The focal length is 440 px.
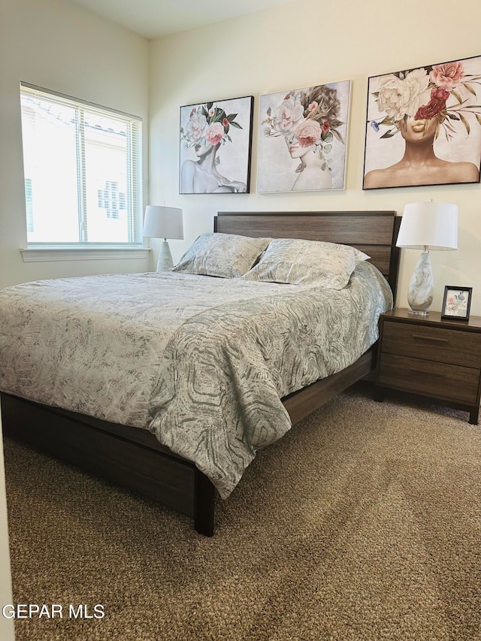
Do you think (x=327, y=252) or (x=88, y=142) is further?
(x=88, y=142)

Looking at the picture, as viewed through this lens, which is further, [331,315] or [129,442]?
[331,315]

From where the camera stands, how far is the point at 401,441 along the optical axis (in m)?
2.28

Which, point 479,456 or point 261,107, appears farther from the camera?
point 261,107

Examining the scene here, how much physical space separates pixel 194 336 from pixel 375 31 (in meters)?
2.76

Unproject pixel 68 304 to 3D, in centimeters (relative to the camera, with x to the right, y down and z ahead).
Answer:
(-73, -7, 189)

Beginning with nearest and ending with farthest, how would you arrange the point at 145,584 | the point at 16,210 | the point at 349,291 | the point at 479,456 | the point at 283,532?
the point at 145,584 < the point at 283,532 < the point at 479,456 < the point at 349,291 < the point at 16,210

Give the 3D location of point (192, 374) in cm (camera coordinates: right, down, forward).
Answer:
(-16, 17, 142)

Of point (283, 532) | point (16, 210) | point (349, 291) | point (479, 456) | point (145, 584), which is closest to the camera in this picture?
point (145, 584)

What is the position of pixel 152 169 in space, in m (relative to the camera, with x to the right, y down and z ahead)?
(-0.85, -1.47, 4.31)

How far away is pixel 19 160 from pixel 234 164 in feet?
5.36

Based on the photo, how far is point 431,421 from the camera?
2.57m

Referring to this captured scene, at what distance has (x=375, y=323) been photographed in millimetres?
2771

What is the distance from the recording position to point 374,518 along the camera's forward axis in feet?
5.34

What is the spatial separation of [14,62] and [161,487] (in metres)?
3.12

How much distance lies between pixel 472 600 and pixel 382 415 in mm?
1400

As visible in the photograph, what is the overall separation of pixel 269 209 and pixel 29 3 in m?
2.24

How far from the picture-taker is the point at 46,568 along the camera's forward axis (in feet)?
4.39

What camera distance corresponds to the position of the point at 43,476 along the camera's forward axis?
1.84m

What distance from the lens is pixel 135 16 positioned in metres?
3.65

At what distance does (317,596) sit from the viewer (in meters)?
1.26

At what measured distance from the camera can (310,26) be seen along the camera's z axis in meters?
3.28

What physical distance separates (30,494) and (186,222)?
9.68ft
